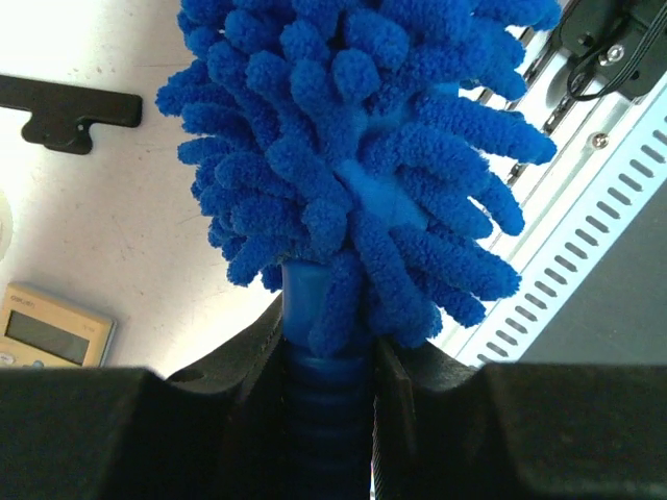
<question>Who's closer to the camera, pixel (537, 368) or pixel (266, 411)?</question>
<answer>The nearer one is pixel (537, 368).</answer>
<question>Given 5.9 cm, is pixel (374, 454) nearer the camera than that?</question>
<answer>Nope.</answer>
<question>how far away is pixel (205, 17) from pixel (266, 411)</question>
<answer>Approximately 8.0 cm.</answer>
<question>depth from camera for pixel (509, 172)</question>
<answer>Depth: 27.6 cm.</answer>
<question>Would you say pixel (376, 175) is behind pixel (70, 266), depth-wise, from the camera's view?</question>
<answer>Nope.</answer>
<question>distance from camera to pixel (205, 17)?</question>
<answer>8.3 cm.</answer>
<question>What distance is there between pixel (509, 172) and pixel (376, 175)?</question>
<answer>My estimate is 22.7 cm.</answer>
